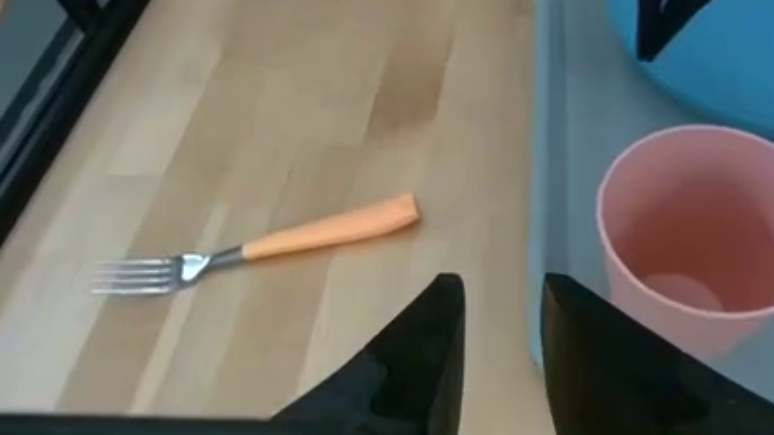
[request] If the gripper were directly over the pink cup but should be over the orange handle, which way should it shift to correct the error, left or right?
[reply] left
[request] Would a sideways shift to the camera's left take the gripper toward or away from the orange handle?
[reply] toward
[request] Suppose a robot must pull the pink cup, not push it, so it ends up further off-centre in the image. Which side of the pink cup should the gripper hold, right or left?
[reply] right
